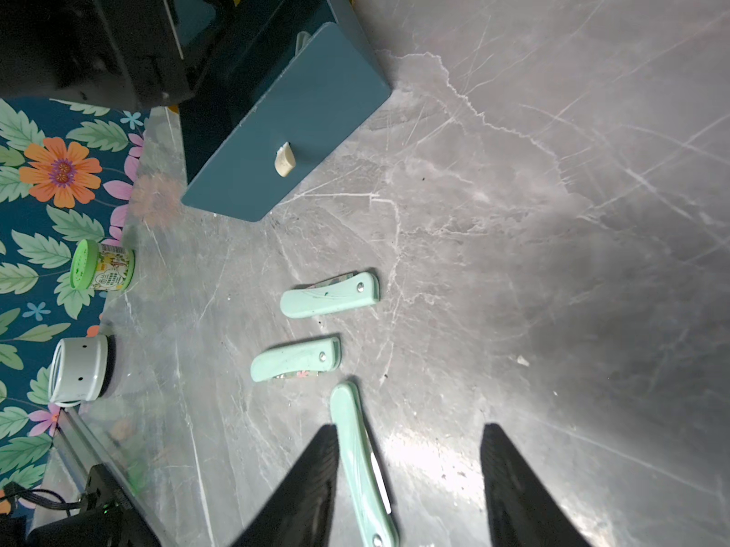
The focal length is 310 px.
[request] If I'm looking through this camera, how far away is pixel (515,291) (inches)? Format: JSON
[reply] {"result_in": 6.3}
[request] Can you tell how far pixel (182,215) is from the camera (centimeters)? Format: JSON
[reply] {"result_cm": 43.6}
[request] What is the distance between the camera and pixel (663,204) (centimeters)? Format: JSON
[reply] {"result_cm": 12.5}
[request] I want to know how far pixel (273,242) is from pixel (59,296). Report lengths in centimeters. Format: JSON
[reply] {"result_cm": 51.9}
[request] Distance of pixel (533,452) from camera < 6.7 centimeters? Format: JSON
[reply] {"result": false}
